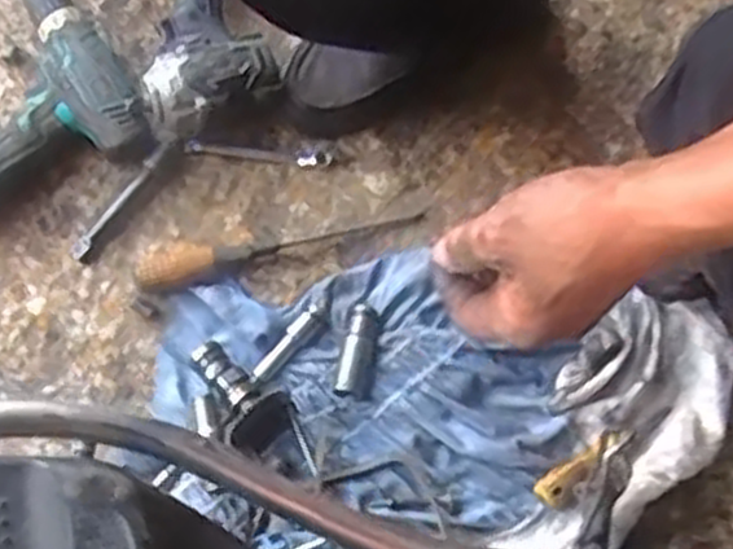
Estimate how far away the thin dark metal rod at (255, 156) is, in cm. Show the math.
Edges: (185, 152), (342, 159)
Physical size ≈ 14.0 cm
Size in the image = √((342 − 185)² + (159 − 152)²) = 157 px
Focal length ≈ 1040 px
Depth = focal length × physical size ÷ size in the image = 1040 × 14.0 ÷ 157 = 92.7 cm
